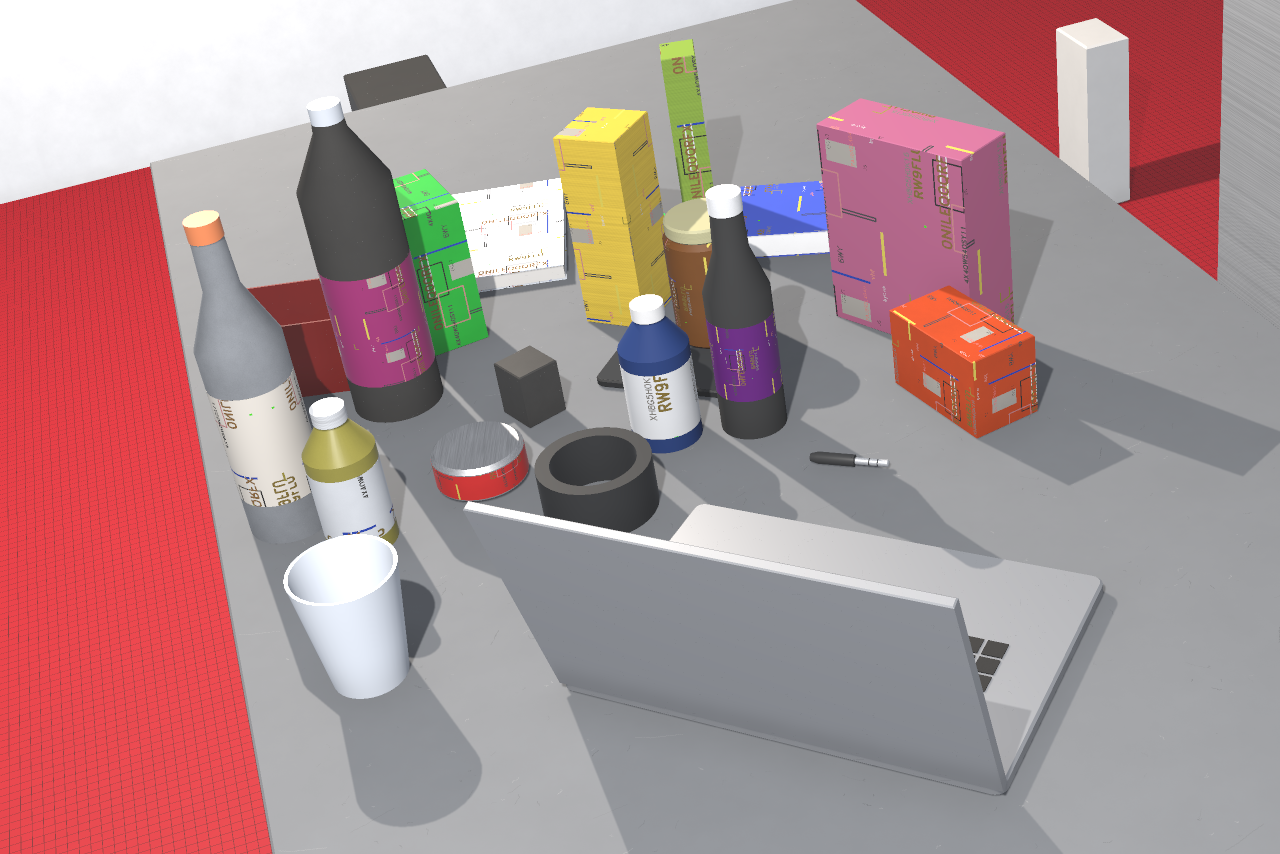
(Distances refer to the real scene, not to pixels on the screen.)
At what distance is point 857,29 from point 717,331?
3.144 ft

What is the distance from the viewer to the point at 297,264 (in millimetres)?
2102

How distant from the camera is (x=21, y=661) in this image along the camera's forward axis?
3147 millimetres

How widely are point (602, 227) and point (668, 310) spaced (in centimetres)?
12.3

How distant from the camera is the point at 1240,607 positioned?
1.382 metres

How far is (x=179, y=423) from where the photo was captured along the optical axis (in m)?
3.739

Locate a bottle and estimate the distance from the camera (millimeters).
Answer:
[741,325], 1604 millimeters

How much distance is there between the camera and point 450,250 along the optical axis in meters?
1.833

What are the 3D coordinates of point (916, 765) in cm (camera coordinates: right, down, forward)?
(18.9, 23.1, 127.4)

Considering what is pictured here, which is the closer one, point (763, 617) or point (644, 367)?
point (763, 617)

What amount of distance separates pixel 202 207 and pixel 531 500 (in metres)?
0.841

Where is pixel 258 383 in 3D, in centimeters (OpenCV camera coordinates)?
(-31.8, -3.6, 155.5)

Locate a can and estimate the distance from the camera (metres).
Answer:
[479, 461], 1.639 metres

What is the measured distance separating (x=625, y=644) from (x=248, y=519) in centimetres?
47.8

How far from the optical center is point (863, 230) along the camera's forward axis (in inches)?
68.50

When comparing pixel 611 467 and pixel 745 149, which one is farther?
pixel 745 149

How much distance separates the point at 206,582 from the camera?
326.1cm

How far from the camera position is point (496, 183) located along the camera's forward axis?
220.5cm

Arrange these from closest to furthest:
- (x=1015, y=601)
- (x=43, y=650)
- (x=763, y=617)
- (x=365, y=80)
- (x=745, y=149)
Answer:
1. (x=763, y=617)
2. (x=1015, y=601)
3. (x=745, y=149)
4. (x=43, y=650)
5. (x=365, y=80)
